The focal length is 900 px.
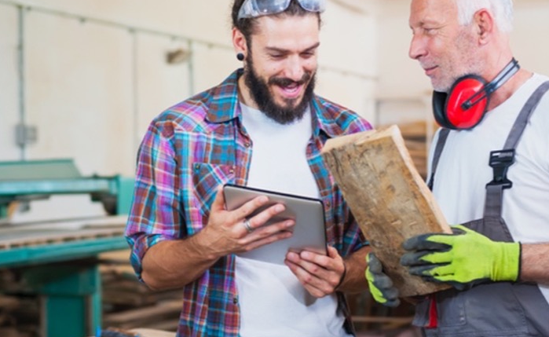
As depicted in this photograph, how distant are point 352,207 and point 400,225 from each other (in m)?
0.11

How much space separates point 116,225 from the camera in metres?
5.19

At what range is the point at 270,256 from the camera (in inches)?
79.6

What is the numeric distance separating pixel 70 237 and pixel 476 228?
3.20 meters

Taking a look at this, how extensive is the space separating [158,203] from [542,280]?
2.78 ft

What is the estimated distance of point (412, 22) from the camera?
6.35ft

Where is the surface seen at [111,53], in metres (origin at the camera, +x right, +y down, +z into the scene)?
(-1.30, -0.92, 7.22)

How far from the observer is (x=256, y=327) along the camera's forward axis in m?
2.01

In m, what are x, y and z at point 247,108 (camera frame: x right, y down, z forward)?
(-0.06, -0.14, 2.16)

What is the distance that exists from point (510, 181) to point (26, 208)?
514 cm

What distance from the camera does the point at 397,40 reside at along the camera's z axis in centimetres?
1294

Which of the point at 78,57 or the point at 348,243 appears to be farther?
the point at 78,57

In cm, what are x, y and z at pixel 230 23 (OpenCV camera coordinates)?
(-11, -36, 227)

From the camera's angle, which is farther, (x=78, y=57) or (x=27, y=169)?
(x=78, y=57)

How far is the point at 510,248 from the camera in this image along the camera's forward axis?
169cm

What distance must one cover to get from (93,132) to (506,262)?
225 inches

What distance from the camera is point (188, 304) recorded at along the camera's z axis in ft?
6.87

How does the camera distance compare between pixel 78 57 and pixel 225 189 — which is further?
pixel 78 57

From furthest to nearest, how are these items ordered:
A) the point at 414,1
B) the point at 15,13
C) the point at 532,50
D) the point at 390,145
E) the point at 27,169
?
the point at 532,50
the point at 15,13
the point at 27,169
the point at 414,1
the point at 390,145

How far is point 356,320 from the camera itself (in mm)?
4617

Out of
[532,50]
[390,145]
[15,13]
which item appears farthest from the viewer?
[532,50]

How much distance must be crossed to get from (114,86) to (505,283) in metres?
5.85

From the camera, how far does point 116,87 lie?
24.0 feet
